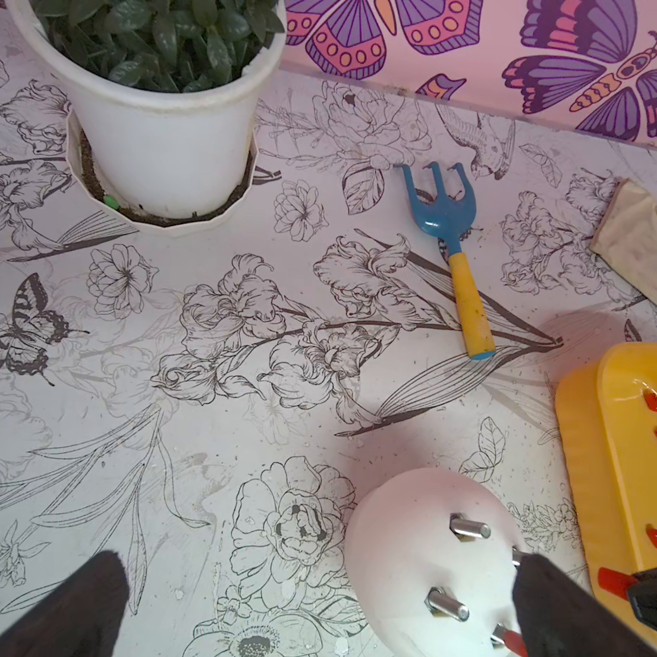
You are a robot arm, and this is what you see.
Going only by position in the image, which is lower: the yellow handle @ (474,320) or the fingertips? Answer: The fingertips
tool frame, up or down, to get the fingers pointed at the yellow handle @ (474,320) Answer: down
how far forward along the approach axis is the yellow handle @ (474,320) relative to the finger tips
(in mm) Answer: 295
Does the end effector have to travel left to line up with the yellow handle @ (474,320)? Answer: No
